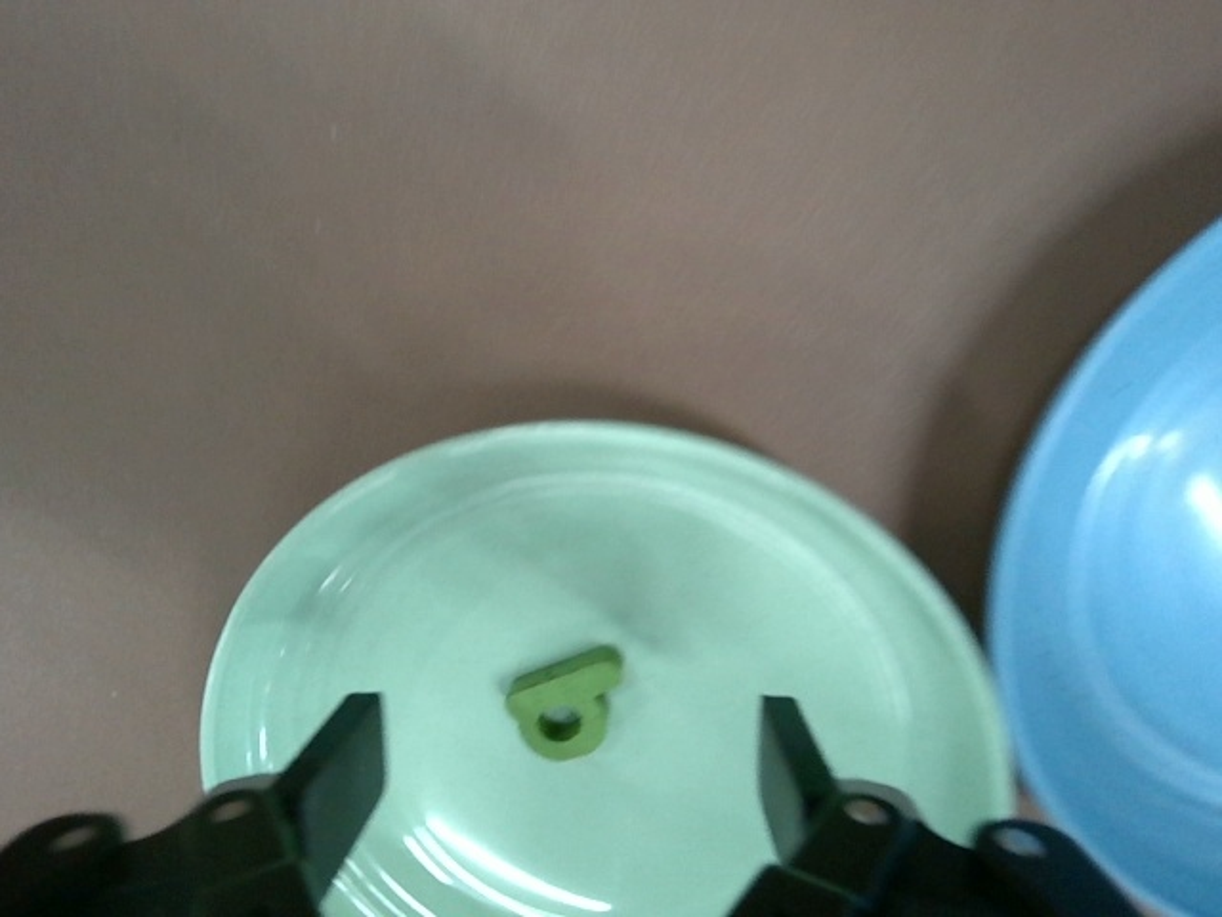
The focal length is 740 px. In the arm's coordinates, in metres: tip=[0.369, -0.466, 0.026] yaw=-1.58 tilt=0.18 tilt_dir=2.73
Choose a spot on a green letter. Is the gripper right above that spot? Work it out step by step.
Green letter: at (564, 698)
Going straight down, the gripper lands at: (583, 687)
Gap right in the picture ≈ -0.005 m
Gap up in the picture ≈ -0.003 m
Picture right, in the arm's axes = (cos(yaw), sin(yaw)) = (cos(-1.58), sin(-1.58)) = (-0.009, -1.000)
Picture up, in the arm's axes = (-sin(yaw), cos(yaw)) = (1.000, -0.009)
Move = gap right * picture right + gap up * picture up = -0.005 * (-0.009, -1.000) + (-0.003) * (1.000, -0.009) = (-0.003, 0.005) m
New position = tip + move = (0.369, -0.466) + (-0.003, 0.005) = (0.366, -0.461) m
Length of the move = sqrt((-0.003)^2 + 0.005^2) = 0.006 m
Lined up (within 0.02 m)? 0.006 < 0.02, so yes
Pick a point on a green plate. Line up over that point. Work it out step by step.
Green plate: at (384, 553)
Going straight down, the gripper lands at: (583, 687)
Gap right in the picture ≈ -0.050 m
Gap up in the picture ≈ 0.035 m
Picture right, in the arm's axes = (cos(yaw), sin(yaw)) = (cos(-1.58), sin(-1.58)) = (-0.009, -1.000)
Picture up, in the arm's axes = (-sin(yaw), cos(yaw)) = (1.000, -0.009)
Move = gap right * picture right + gap up * picture up = -0.050 * (-0.009, -1.000) + 0.035 * (1.000, -0.009) = (0.035, 0.050) m
New position = tip + move = (0.369, -0.466) + (0.035, 0.050) = (0.404, -0.416) m
Length of the move = sqrt(0.035^2 + 0.050^2) = 0.061 m
Already lined up (within 0.02 m)? 0.061 >= 0.02, so no
